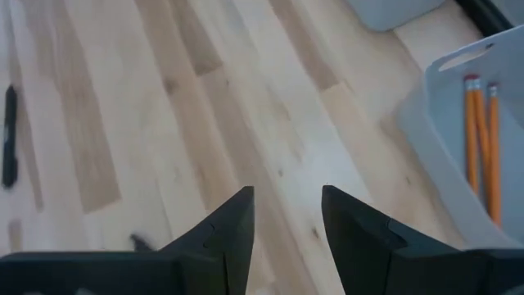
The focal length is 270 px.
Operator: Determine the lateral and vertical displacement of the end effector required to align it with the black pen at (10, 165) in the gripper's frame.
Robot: The in-plane displacement from the gripper axis to the black pen at (10, 165) amounts to 32 cm left and 8 cm down.
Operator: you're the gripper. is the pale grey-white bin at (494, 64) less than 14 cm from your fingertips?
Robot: no
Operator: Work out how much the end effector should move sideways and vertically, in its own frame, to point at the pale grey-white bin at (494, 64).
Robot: The alignment correction needed for the pale grey-white bin at (494, 64) in the tool frame is 24 cm right and 4 cm up.
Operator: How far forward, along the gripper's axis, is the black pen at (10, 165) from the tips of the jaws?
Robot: To be level with the black pen at (10, 165), the gripper must still advance 20 cm.
